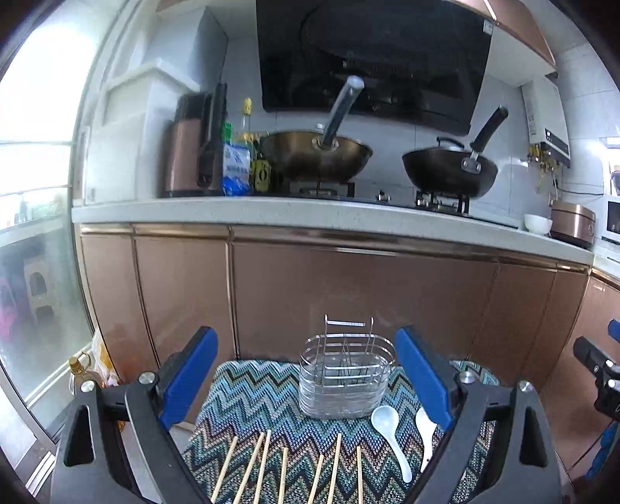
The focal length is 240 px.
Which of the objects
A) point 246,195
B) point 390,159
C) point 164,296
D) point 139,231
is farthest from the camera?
point 390,159

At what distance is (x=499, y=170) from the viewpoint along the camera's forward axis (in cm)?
83.9

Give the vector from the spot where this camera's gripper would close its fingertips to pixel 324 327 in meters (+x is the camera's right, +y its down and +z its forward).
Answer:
(0.035, 0.099, 0.335)

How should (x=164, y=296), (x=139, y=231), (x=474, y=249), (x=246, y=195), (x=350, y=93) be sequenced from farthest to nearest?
(x=246, y=195) > (x=164, y=296) > (x=139, y=231) > (x=474, y=249) > (x=350, y=93)

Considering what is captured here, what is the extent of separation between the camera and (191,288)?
1.521ft

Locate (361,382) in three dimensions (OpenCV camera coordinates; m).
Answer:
(0.080, 0.177, 0.311)

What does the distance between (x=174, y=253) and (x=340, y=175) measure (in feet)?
1.55

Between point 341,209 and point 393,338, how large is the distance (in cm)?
28.9

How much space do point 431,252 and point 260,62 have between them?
2.865 feet

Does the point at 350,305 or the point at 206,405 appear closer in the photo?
the point at 206,405

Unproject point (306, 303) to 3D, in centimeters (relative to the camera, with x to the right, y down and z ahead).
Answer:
(-0.1, 8.1, 45.3)

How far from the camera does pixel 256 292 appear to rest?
0.45 metres

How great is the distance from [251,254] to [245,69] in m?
0.97

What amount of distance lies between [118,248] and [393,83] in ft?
3.46

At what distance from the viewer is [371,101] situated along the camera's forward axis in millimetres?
778

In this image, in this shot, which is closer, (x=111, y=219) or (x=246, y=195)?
(x=111, y=219)

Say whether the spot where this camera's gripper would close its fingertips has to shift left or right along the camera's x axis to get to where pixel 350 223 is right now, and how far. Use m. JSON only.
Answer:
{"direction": "right", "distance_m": 0.075}

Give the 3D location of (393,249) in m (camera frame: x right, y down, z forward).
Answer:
(0.157, -0.022, 0.411)

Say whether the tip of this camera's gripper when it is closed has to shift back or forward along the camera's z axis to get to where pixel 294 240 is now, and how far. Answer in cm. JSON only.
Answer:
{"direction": "forward", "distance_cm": 28.9}

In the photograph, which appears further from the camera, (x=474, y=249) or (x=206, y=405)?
(x=474, y=249)

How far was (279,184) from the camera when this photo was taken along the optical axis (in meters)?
0.88

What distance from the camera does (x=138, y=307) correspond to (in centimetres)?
49.5

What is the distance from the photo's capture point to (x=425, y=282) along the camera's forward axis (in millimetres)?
424

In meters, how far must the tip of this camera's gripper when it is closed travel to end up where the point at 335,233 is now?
0.30

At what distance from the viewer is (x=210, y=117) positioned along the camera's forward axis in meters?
0.39

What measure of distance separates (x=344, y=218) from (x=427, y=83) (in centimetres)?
77.3

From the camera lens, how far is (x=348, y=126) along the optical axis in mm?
871
